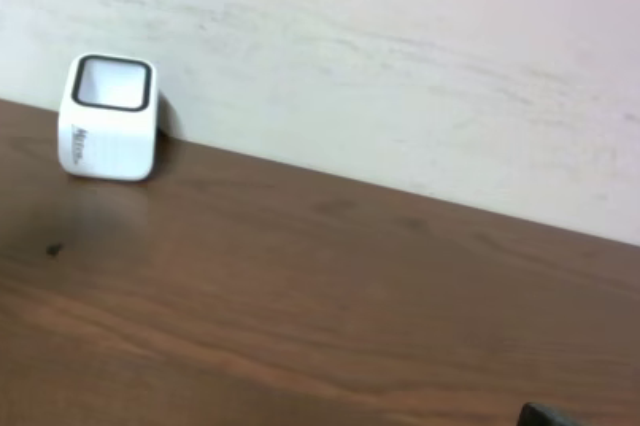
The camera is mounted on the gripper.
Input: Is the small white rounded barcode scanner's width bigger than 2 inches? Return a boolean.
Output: true
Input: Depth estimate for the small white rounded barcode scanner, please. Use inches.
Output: 19.3 inches
